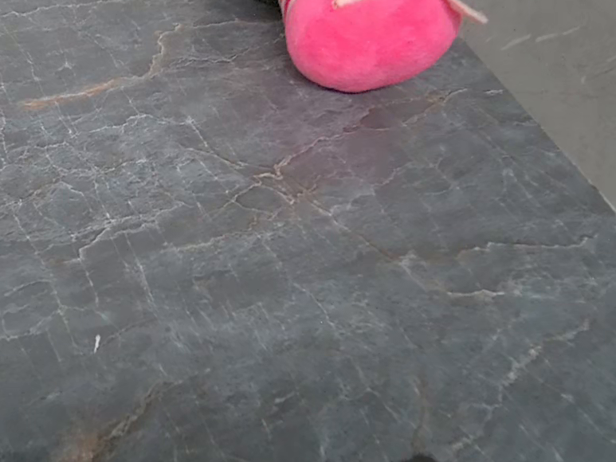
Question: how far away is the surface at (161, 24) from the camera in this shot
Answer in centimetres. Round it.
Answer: Approximately 32 cm

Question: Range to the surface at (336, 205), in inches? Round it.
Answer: Approximately 11 in

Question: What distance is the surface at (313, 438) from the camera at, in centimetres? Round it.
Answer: Approximately 20 cm

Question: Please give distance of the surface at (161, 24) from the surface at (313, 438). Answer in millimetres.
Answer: Approximately 241 mm

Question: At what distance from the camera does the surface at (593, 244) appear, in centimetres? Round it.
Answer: Approximately 30 cm

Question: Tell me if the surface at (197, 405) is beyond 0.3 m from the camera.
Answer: No

